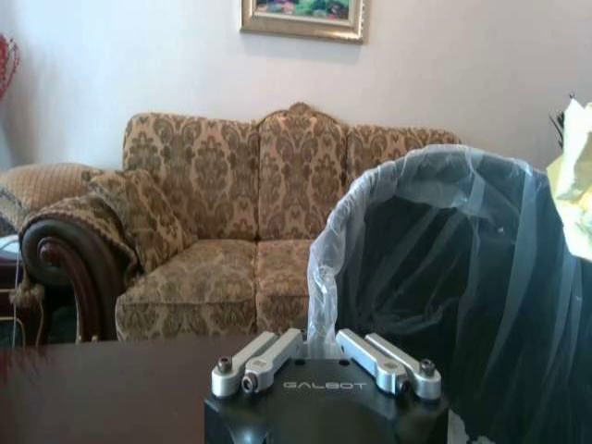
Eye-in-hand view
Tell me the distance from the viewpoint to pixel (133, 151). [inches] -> Somewhere near 65.3 in.
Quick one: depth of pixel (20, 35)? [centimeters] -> That's 177.2 cm.
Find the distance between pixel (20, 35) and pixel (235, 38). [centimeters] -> Looks like 123.7 cm.
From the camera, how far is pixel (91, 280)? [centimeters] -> Somewhere near 115.2 cm.
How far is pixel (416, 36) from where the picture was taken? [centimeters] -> 208.8 cm.
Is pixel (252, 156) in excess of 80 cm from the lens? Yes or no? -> yes
